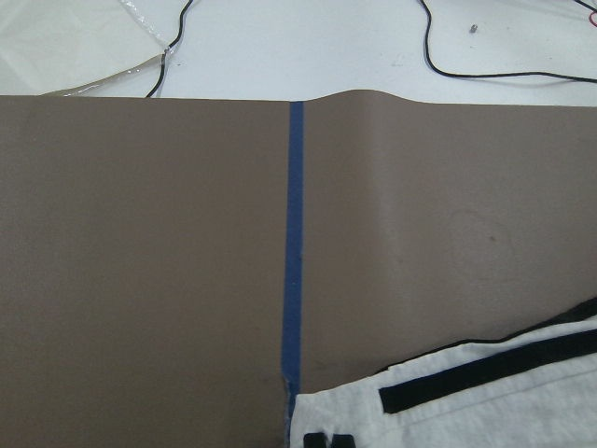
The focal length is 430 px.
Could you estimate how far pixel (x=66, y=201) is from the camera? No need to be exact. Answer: approx. 27 centimetres
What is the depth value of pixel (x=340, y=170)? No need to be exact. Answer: approx. 29 centimetres
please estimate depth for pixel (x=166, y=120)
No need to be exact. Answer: approx. 31 centimetres
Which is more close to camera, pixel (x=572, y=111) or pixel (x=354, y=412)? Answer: pixel (x=354, y=412)
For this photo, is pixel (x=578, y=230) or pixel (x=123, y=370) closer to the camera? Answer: pixel (x=123, y=370)
